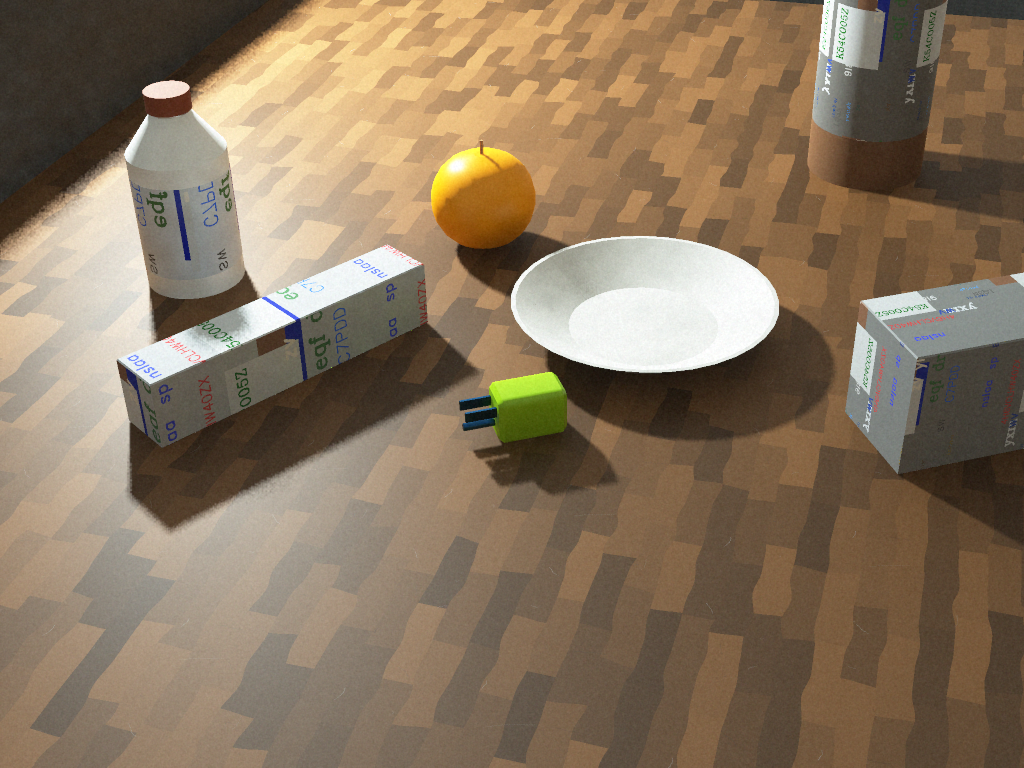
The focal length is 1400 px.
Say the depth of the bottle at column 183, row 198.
Roughly 91.6 centimetres
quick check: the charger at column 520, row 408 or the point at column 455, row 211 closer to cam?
The charger at column 520, row 408
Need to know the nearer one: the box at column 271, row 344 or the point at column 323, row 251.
The box at column 271, row 344
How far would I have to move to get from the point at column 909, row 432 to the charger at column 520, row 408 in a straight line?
Roughly 21.5 centimetres
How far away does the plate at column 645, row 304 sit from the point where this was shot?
Roughly 93.1 centimetres
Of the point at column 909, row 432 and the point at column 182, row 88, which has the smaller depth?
The point at column 909, row 432
